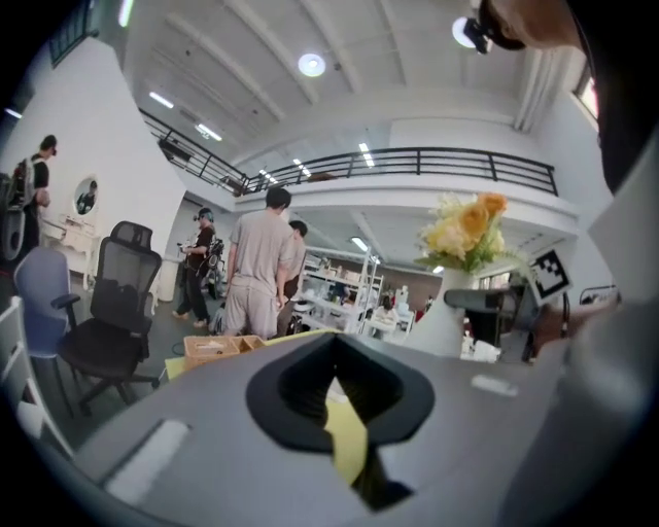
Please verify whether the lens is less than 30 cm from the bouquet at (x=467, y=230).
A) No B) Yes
B) Yes
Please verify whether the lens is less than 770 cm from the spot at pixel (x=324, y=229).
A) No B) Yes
B) Yes
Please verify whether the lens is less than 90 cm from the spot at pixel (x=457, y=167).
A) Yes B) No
B) No
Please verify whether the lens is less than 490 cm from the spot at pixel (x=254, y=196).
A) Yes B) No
A) Yes
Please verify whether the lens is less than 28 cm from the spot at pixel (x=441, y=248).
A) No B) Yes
B) Yes
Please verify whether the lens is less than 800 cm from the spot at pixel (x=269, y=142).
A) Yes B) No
A) Yes
